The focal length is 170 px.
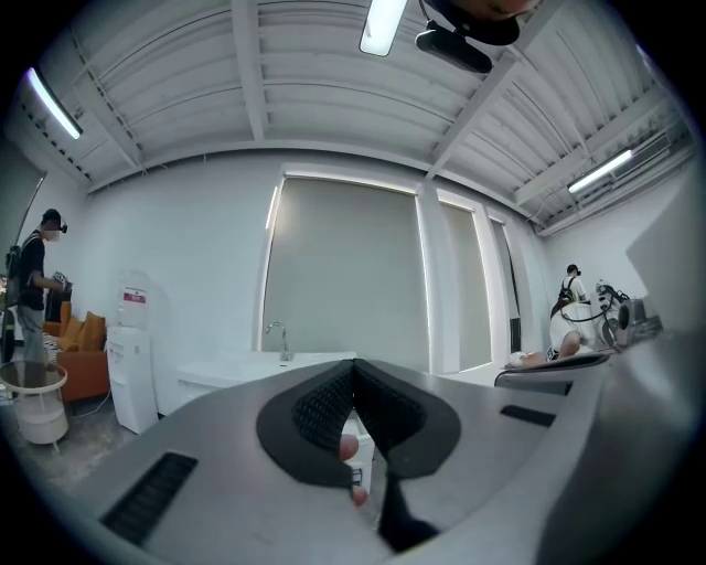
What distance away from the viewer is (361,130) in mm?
1341

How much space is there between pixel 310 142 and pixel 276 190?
0.584 metres

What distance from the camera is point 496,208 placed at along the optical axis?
1958 millimetres

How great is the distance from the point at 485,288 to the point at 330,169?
2.277 m

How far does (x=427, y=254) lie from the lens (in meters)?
1.624

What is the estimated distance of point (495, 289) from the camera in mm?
1643

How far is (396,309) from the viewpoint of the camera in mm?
1463

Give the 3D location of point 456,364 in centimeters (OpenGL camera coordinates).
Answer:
(94.8, -76.6, -127.8)

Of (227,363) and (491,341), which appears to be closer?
(227,363)

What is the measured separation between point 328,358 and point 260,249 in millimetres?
958

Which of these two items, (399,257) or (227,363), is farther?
(399,257)

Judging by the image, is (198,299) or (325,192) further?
(325,192)

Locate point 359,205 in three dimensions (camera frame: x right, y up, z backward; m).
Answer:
(0.072, 0.781, -1.636)

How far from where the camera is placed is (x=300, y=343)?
4.096ft

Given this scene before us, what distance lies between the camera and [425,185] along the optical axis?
1.702 metres

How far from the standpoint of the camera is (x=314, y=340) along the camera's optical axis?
1.275 m

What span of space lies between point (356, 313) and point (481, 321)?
1.487 metres

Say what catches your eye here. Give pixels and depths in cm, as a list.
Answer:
- tap [286, 353]: 101.0 cm
